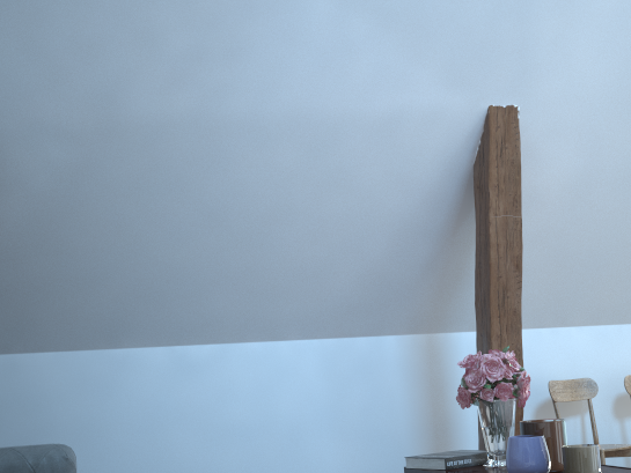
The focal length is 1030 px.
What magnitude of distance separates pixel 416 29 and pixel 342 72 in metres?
0.34

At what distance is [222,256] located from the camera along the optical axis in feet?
14.5

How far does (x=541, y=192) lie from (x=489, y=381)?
1.70m

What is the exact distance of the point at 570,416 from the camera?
504 cm

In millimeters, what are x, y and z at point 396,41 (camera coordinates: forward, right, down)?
(4038, 322, -779)

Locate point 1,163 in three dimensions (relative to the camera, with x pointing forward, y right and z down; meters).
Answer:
(3.96, -1.18, -0.28)

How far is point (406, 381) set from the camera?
486 centimetres

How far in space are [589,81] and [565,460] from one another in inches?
88.4

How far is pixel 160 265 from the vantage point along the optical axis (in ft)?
14.3

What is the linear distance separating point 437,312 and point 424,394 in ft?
1.28

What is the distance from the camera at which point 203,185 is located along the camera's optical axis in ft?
13.8

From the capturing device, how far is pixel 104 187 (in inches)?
162

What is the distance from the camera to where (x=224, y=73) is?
3.95 metres

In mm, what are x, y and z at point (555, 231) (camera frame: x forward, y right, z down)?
(4760, 1125, -20)

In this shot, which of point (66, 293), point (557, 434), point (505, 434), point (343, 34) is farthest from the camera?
point (66, 293)

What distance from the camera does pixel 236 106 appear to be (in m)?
4.04

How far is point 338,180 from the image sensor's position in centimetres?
434

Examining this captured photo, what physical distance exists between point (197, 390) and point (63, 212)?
1026 mm

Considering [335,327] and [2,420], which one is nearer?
[2,420]

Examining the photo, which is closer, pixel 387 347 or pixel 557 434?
pixel 557 434

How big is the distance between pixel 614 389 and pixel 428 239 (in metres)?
1.35

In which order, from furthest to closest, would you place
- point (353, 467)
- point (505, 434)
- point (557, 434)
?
point (353, 467), point (505, 434), point (557, 434)

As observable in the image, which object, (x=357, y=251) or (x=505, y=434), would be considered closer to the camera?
(x=505, y=434)
